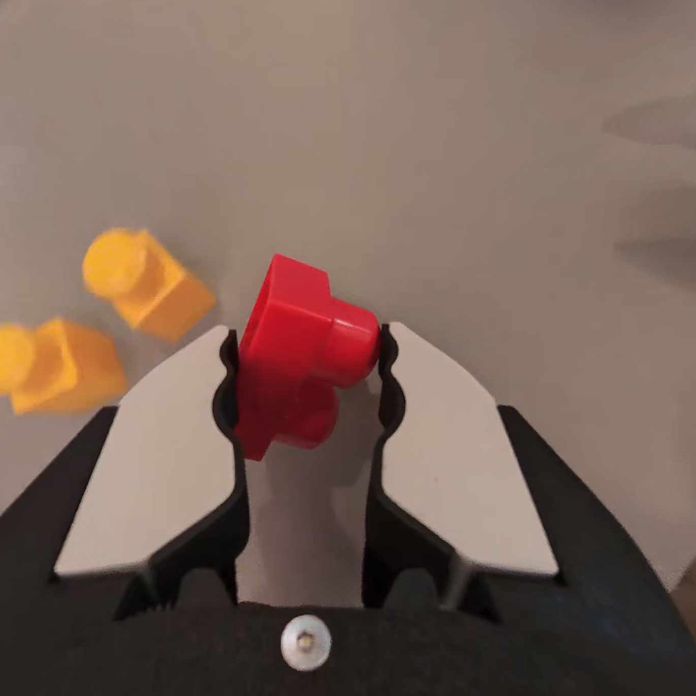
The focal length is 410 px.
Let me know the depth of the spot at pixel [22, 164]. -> The spot at pixel [22, 164] sits about 227 mm away.
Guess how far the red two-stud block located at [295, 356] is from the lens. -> Estimated at 115 mm.
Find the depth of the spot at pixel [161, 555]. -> About 59 mm.
